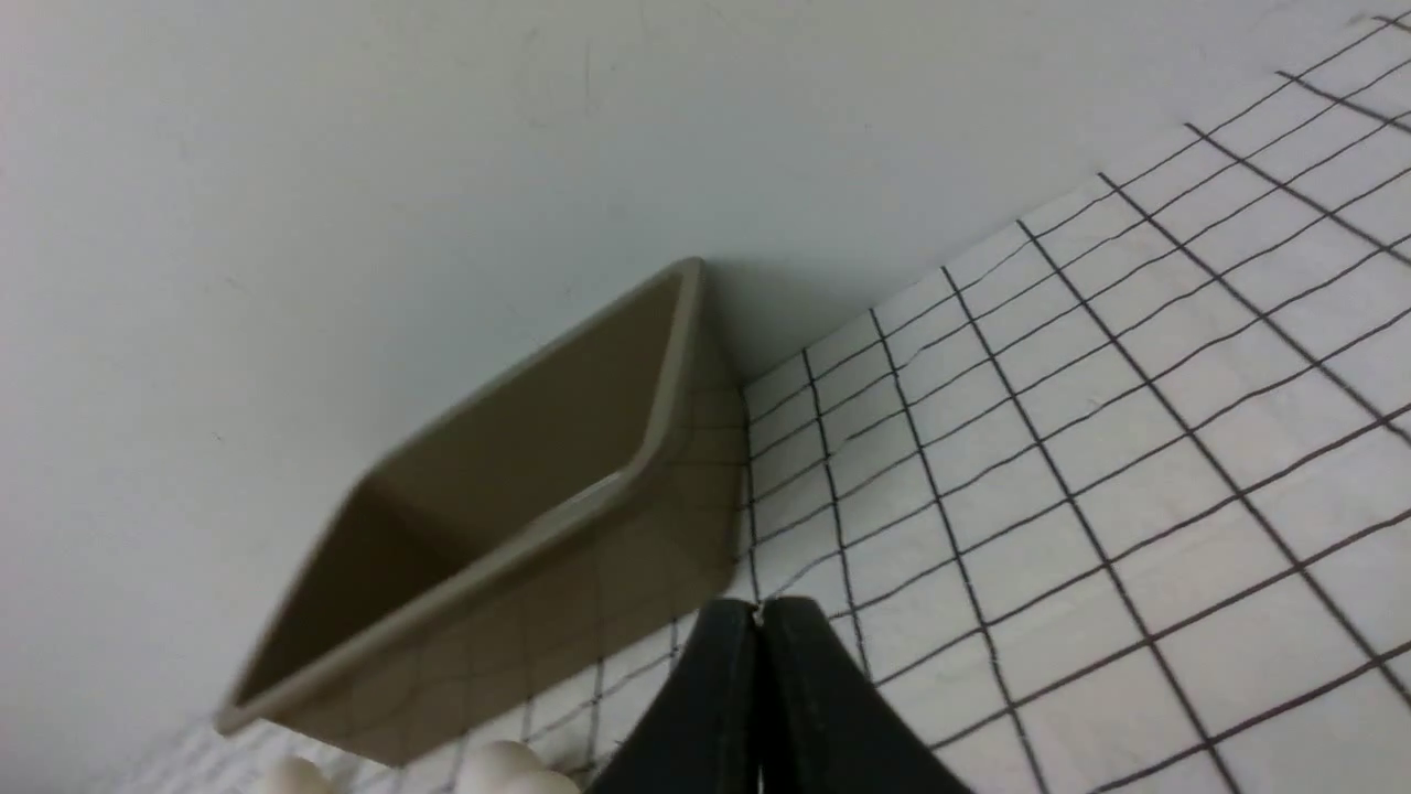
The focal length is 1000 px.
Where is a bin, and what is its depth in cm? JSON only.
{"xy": [526, 542], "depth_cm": 42.6}
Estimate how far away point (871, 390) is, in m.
0.533
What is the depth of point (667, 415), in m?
0.434
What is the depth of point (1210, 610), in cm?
30.5
